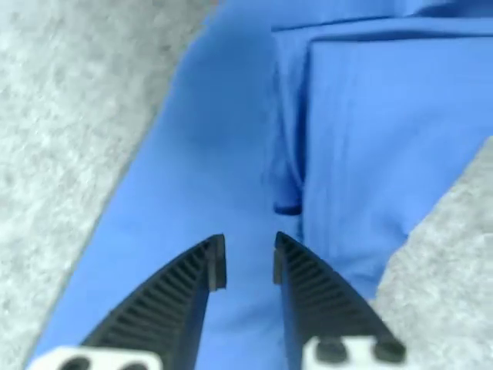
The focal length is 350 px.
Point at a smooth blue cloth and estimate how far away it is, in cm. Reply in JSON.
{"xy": [341, 111], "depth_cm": 14.6}
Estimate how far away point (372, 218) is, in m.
0.16
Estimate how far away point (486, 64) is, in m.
0.13
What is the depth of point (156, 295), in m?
0.10
